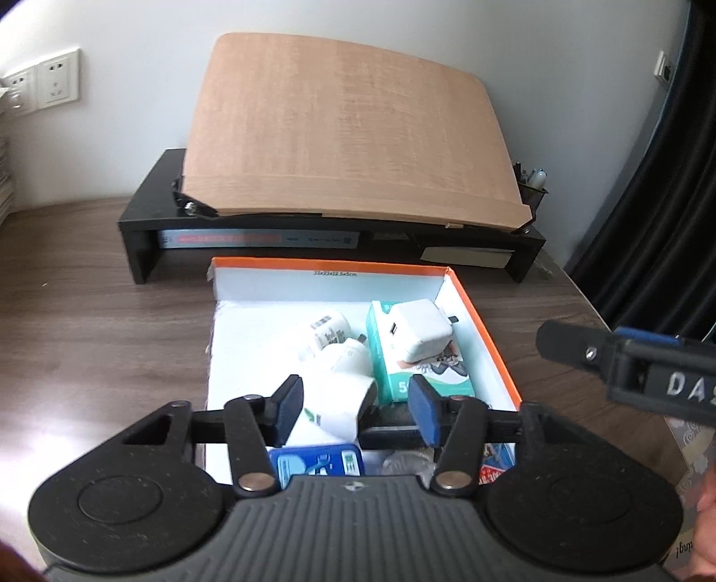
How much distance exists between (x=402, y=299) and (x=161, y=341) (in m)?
0.231

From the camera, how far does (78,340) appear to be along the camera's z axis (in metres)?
0.223

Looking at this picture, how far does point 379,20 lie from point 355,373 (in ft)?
1.440

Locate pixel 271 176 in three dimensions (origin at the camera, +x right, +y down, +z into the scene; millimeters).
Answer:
(-73, -111, 266)

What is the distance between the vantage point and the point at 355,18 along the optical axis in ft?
1.038

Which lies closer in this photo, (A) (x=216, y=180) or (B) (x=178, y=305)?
(A) (x=216, y=180)

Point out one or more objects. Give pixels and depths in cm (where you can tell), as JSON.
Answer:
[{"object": "orange-rimmed box", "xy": [482, 332], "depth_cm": 26.8}, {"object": "small white printed bottle", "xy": [326, 334], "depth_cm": 25.1}, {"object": "green tissue pack", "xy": [405, 374]}, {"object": "wooden desk", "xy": [103, 323], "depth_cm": 24.3}, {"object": "blue card pack", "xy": [315, 463], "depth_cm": 17.8}, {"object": "white square charger", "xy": [418, 334], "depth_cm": 23.2}]

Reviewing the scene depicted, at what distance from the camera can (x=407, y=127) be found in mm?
335

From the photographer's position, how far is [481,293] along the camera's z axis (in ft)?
1.278

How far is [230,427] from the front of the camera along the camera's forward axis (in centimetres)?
8.2

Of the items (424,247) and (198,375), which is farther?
(424,247)

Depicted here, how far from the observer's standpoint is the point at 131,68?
0.279 m

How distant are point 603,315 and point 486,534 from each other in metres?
0.857

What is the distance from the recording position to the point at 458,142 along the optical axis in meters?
0.355

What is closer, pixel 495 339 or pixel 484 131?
pixel 495 339

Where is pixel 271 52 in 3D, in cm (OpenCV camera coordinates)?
(-10.1, -30.1, 30.3)

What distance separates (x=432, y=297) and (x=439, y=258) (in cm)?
7.9

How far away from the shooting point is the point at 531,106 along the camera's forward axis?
0.450 metres
